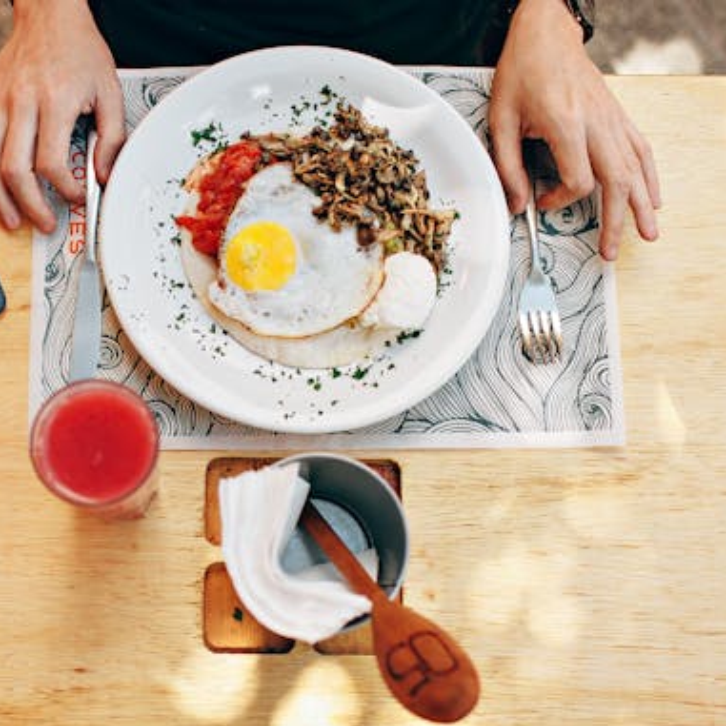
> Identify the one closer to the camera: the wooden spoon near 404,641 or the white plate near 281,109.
I'd say the wooden spoon.
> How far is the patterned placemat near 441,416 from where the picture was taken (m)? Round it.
Around 1.01 meters.
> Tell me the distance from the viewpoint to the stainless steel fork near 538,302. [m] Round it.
Maybe 1.02 meters.
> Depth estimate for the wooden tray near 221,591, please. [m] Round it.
That's 0.97 meters.
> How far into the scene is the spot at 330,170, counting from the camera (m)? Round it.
It's roughly 1.02 meters from the lens.
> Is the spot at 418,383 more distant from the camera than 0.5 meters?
yes
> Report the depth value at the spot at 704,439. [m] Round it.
1.00 meters.
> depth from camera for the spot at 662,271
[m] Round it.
The depth is 1.04 meters.
